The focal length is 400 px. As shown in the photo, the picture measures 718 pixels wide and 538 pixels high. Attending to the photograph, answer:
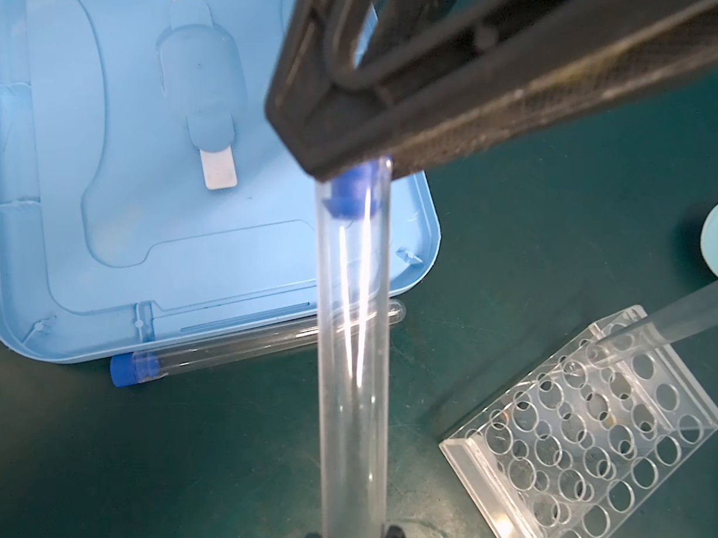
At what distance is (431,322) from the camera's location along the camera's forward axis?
0.789ft

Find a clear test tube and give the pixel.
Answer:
(352, 389)

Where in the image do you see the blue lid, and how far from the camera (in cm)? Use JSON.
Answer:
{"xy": [36, 176], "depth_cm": 22.7}

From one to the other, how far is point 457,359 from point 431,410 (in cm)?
3.3

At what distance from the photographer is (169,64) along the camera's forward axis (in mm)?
269

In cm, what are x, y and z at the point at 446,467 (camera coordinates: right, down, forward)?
(4.9, 10.5, 21.1)

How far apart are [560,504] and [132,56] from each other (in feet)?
1.137

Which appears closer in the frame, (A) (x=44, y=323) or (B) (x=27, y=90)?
(A) (x=44, y=323)

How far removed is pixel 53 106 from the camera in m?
0.244

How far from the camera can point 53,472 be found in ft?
0.592

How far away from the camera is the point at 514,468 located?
0.611 ft

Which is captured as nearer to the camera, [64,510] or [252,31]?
[64,510]

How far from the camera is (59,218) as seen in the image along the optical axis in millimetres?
222

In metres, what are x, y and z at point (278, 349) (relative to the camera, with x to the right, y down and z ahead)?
(-0.046, 0.044, 0.219)

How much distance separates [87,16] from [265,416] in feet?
0.867

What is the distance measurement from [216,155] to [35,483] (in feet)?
0.625

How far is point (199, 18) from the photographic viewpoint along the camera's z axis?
0.286 meters

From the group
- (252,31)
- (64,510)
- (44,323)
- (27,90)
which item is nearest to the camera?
(64,510)

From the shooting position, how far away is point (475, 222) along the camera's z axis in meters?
0.270
